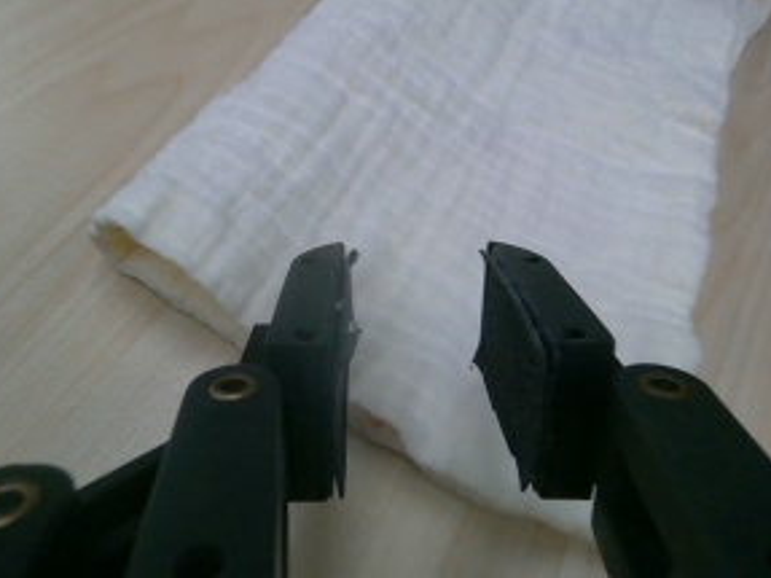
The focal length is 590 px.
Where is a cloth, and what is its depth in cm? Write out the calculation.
Pixel: (484, 103)
Opposite edges: (301, 22), (700, 281)
Apparent span = √((700 − 301)² + (281 − 22)²) = 476 px
Actual span ≈ 14.8 cm
Depth = focal length × actual span / apparent span = 590 × 14.8 / 476 = 18.3 cm
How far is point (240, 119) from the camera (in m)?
0.163
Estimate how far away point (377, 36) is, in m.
0.199
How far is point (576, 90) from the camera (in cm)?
20.9
